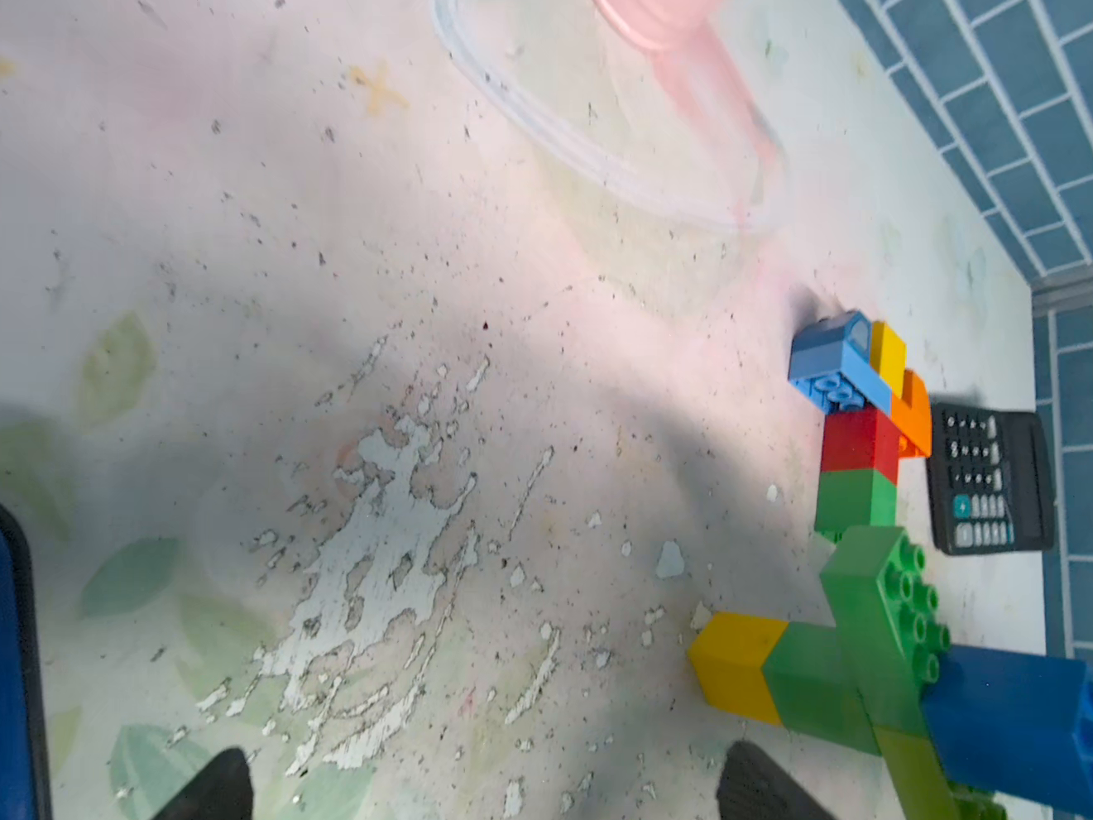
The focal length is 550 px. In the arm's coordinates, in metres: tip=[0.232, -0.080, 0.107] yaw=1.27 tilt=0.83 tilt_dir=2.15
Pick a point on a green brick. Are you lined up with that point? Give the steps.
Green brick: pixel (855, 493)
Spot straight below the gripper: (308, 648)
Offset right in the picture: about 0.320 m
Offset up in the picture: about 0.050 m
Picture right, in the arm's axes = (cos(yaw), sin(yaw)) = (cos(1.27), sin(1.27)) = (0.296, 0.955)
Picture up, in the arm's axes = (-sin(yaw), cos(yaw)) = (-0.955, 0.296)
Move = offset right * picture right + offset up * picture up = 0.320 * (0.296, 0.955) + 0.050 * (-0.955, 0.296) = (0.047, 0.320) m
Goal = tip + move = (0.232, -0.080) + (0.047, 0.320) = (0.279, 0.240) m
Length of the move = sqrt(0.047^2 + 0.320^2) = 0.323 m
Lined up (within 0.02 m)? 0.323 >= 0.02, so no
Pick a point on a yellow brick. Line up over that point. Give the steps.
Yellow brick: pixel (728, 655)
Spot straight below the gripper: (308, 648)
Offset right in the picture: about 0.186 m
Offset up in the picture: about -0.022 m
Picture right, in the arm's axes = (cos(yaw), sin(yaw)) = (cos(1.27), sin(1.27)) = (0.296, 0.955)
Picture up, in the arm's axes = (-sin(yaw), cos(yaw)) = (-0.955, 0.296)
Move = offset right * picture right + offset up * picture up = 0.186 * (0.296, 0.955) + (-0.022) * (-0.955, 0.296) = (0.076, 0.171) m
Goal = tip + move = (0.232, -0.080) + (0.076, 0.171) = (0.308, 0.091) m
Length of the move = sqrt(0.076^2 + 0.171^2) = 0.187 m
Lined up already (within 0.02 m)? 0.187 >= 0.02, so no
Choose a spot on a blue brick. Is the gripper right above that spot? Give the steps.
Blue brick: pixel (1026, 724)
Spot straight below the gripper: (308, 648)
Offset right in the picture: about 0.184 m
Offset up in the picture: about -0.023 m
Picture right, in the arm's axes = (cos(yaw), sin(yaw)) = (cos(1.27), sin(1.27)) = (0.296, 0.955)
Picture up, in the arm's axes = (-sin(yaw), cos(yaw)) = (-0.955, 0.296)
Move = offset right * picture right + offset up * picture up = 0.184 * (0.296, 0.955) + (-0.023) * (-0.955, 0.296) = (0.076, 0.169) m
Goal = tip + move = (0.232, -0.080) + (0.076, 0.169) = (0.308, 0.089) m
Length of the move = sqrt(0.076^2 + 0.169^2) = 0.185 m
Lined up (within 0.02 m)? 0.185 >= 0.02, so no
